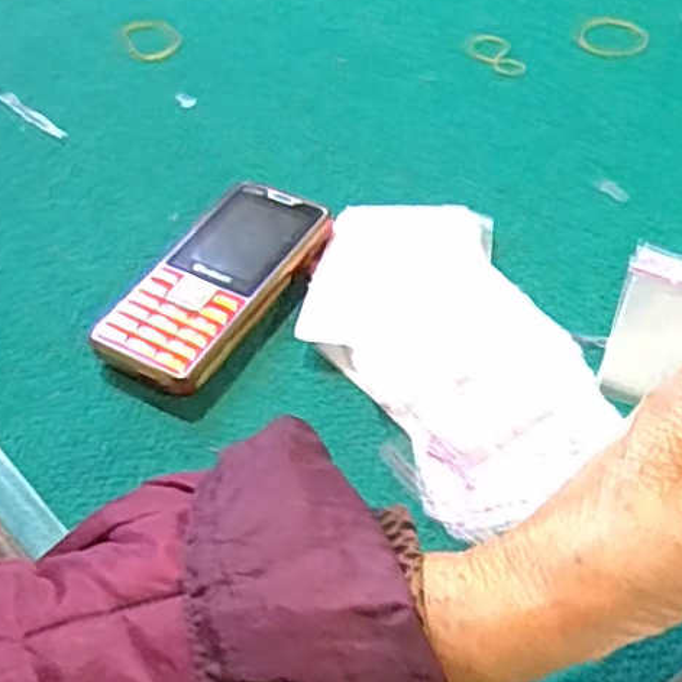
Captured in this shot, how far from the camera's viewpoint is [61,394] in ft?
1.211

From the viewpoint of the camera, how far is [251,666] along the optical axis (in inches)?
8.39

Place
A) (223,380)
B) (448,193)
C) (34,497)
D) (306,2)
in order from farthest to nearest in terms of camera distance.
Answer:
(306,2) > (448,193) > (223,380) > (34,497)

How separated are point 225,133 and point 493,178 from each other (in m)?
0.162

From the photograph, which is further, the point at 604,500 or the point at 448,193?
the point at 448,193

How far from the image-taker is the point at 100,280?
41.4 cm

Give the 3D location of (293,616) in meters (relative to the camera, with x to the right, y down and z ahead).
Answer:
(-0.013, 0.072, 0.213)

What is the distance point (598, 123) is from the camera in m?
0.476

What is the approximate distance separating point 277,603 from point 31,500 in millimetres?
159

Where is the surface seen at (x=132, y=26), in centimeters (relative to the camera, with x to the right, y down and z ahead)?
(-14.2, -21.5, 56.9)

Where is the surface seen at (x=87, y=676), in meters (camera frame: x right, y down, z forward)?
(-0.068, 0.091, 0.219)

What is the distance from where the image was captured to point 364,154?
18.79 inches

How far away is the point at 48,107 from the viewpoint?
0.521 metres

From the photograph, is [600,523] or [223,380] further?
[223,380]

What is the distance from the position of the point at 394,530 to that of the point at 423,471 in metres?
0.083

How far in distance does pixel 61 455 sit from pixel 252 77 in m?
0.294

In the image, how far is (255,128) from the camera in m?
0.500

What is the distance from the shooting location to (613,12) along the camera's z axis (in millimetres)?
553

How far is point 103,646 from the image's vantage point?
0.729 feet

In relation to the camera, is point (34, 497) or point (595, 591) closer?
point (595, 591)

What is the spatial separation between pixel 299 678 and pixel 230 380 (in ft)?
0.581

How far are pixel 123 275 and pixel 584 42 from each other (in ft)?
1.076

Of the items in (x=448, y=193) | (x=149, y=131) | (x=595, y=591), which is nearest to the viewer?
(x=595, y=591)
